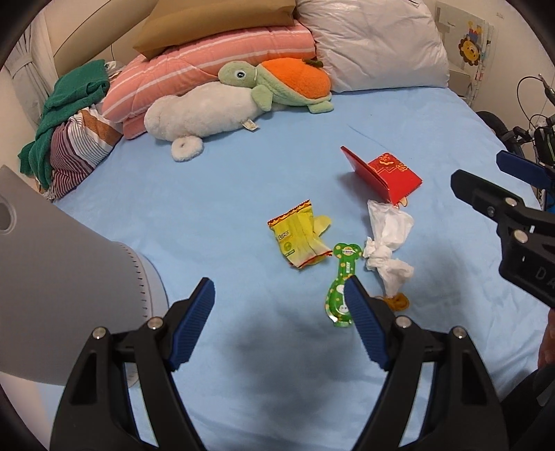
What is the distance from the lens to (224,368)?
215 mm

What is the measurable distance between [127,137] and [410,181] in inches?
29.57

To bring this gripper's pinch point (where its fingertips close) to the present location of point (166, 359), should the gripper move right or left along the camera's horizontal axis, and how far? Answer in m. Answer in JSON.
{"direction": "left", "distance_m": 0.040}

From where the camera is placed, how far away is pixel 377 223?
0.812ft

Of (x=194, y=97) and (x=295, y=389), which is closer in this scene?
(x=295, y=389)

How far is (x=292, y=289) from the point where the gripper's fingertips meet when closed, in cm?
13.1

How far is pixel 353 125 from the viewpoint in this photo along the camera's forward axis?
37.5 centimetres

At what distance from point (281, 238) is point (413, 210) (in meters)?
0.21

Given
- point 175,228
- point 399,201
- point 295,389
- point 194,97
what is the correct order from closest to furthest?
point 295,389 < point 399,201 < point 175,228 < point 194,97

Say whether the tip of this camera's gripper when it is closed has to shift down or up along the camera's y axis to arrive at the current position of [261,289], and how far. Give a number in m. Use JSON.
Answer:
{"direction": "down", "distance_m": 0.045}

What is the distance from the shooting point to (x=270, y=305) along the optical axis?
24.8cm

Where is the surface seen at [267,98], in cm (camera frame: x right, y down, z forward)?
(-2.4, -25.9, 38.0)

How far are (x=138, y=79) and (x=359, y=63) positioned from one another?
0.55 m

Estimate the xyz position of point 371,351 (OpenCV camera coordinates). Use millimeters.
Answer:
(39, 53, 72)

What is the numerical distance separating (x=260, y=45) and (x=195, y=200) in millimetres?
379

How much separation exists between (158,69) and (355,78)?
481 mm

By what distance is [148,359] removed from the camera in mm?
53

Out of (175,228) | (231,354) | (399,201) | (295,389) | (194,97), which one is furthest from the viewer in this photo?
(194,97)

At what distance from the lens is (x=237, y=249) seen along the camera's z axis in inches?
11.38

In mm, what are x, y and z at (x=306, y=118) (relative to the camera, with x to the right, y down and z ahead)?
(57, -221, 401)

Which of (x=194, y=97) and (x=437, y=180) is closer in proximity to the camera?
(x=437, y=180)

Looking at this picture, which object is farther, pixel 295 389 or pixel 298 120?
pixel 298 120

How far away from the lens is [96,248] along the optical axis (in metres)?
0.18

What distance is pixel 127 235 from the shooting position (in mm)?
336

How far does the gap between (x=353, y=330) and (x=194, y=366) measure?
0.683 ft

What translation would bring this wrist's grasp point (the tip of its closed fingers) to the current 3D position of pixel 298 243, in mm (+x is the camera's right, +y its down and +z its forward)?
(23, -15, 116)

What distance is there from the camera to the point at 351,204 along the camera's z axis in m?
0.29
